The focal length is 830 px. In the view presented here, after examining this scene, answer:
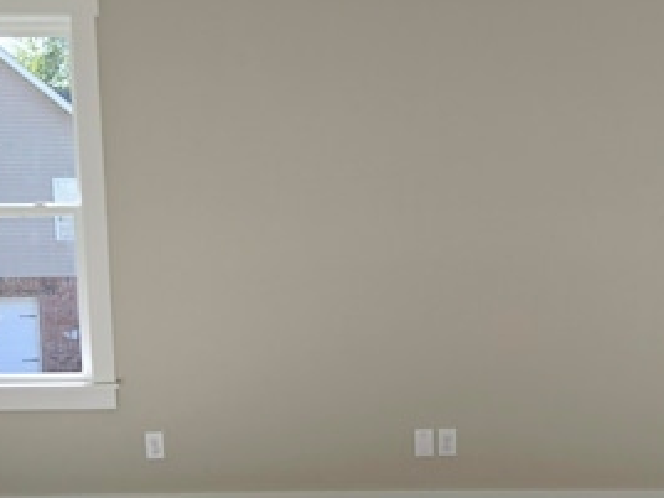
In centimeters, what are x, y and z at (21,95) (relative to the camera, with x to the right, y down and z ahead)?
(-133, -65, 383)

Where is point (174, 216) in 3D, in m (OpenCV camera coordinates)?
(-0.67, -0.13, 3.72)

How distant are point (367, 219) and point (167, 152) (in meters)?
0.91

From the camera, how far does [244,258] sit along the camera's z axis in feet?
12.2

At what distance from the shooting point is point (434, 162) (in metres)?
3.61

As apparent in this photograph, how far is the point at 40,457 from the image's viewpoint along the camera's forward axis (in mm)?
3801

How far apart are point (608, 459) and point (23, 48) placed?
314 cm

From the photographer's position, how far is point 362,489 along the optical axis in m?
3.66

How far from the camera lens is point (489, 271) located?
3.60 meters

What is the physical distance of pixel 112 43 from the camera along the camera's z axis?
3718 millimetres

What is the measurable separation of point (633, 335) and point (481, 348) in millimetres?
671

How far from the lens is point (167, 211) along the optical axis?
12.2 feet

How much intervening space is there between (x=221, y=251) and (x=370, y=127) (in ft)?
2.77

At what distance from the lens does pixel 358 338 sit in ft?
12.0

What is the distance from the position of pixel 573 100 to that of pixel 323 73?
3.53 ft

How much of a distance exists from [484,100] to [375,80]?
1.56ft

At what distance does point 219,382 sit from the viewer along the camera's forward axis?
12.2ft

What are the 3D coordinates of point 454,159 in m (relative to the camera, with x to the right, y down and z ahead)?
(0.54, -0.38, 3.60)
